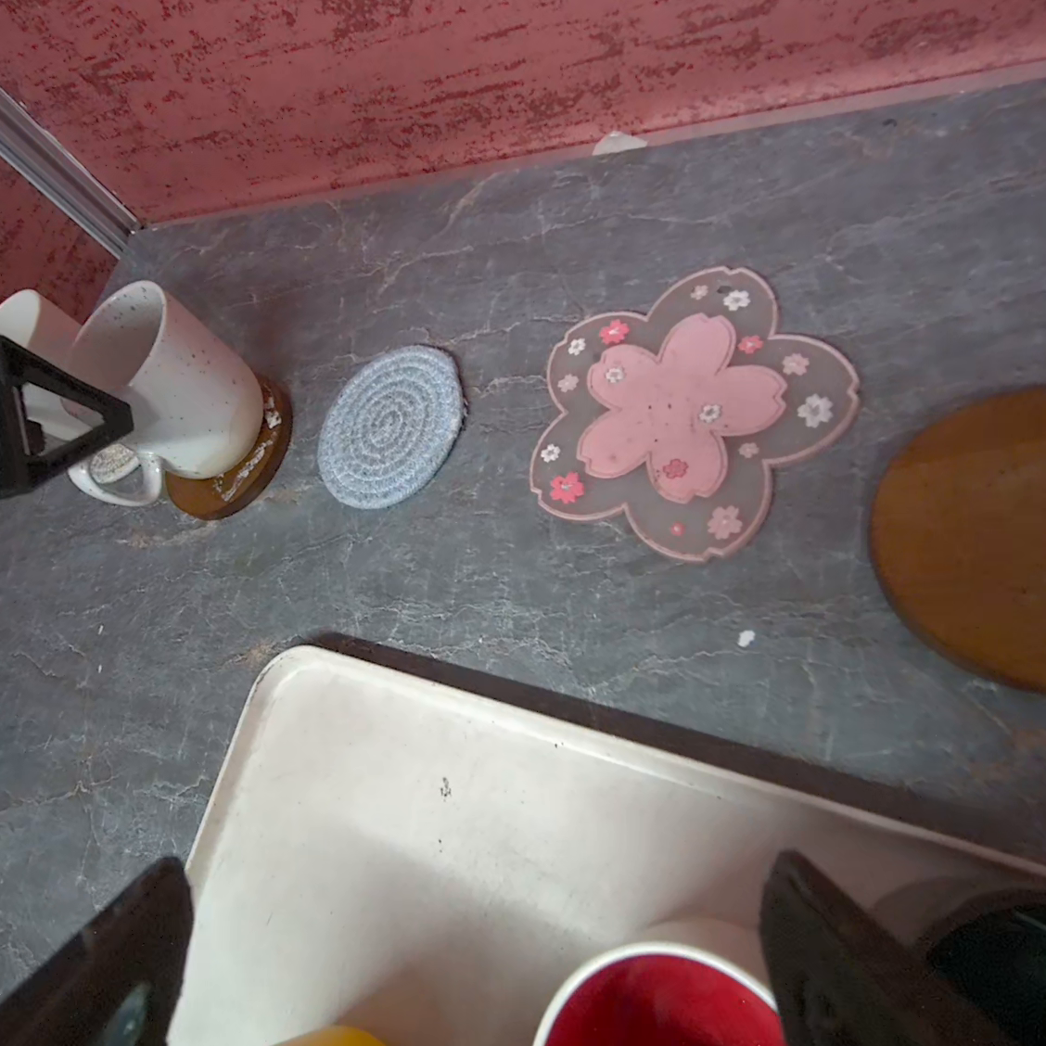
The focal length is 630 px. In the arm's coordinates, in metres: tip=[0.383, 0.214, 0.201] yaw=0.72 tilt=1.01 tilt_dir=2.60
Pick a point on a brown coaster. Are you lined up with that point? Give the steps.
Brown coaster: pixel (214, 495)
Spot straight below the gripper: (678, 898)
Gap right in the image ≈ -0.275 m
Gap up in the image ≈ 0.229 m
Image right, in the arm's axes = (cos(yaw), sin(yaw)) = (cos(0.72), sin(0.72)) = (0.752, 0.659)
Image up, in the arm's axes = (-sin(yaw), cos(yaw)) = (-0.659, 0.752)
Move = gap right × image right + gap up × image up = -0.275 × (0.752, 0.659) + 0.229 × (-0.659, 0.752) = (-0.358, -0.009) m
Target = tip + move = (0.383, 0.214) + (-0.358, -0.009) = (0.025, 0.205) m
Length of the move = √((-0.358)² + (-0.009)²) = 0.358 m
Lined up (within 0.02 m)? 0.358 ≥ 0.02, so no
